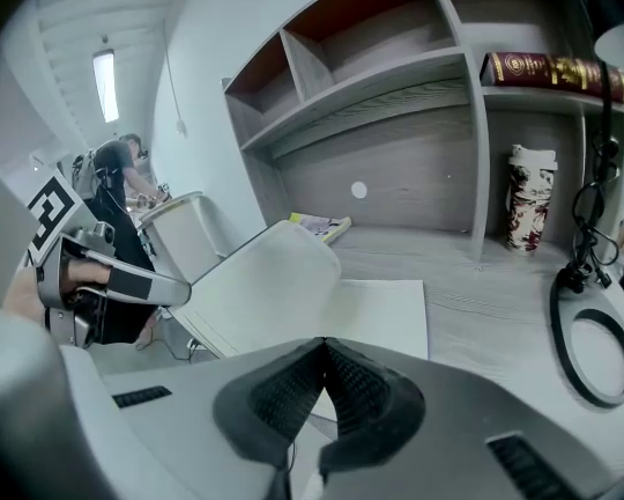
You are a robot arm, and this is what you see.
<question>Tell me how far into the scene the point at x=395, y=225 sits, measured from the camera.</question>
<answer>About 44.4 cm from the camera.</answer>
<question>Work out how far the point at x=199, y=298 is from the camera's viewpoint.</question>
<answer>It's about 16.2 cm away.</answer>
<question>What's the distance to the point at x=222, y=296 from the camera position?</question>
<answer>That's 17.7 cm.</answer>
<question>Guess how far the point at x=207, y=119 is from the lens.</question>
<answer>It's 79.5 cm away.</answer>
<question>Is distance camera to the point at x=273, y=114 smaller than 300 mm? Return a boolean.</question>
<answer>False</answer>
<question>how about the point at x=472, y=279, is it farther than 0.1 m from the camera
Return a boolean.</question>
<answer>True</answer>
